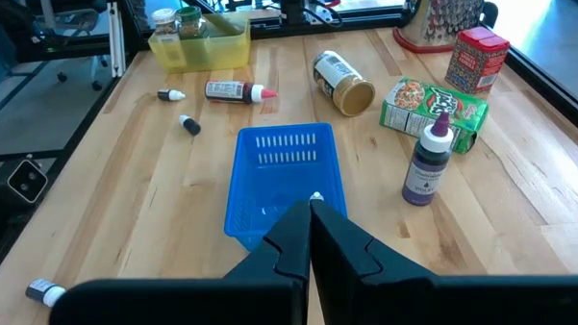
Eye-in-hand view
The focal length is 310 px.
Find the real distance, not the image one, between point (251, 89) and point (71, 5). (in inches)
83.5
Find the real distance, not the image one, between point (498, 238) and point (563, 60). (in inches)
102.6
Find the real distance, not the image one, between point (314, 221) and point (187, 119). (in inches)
16.8
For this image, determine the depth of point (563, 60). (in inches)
85.0
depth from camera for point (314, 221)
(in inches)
3.5
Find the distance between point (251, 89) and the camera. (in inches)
19.8
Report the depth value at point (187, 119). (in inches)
18.6
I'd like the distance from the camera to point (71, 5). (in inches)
75.7
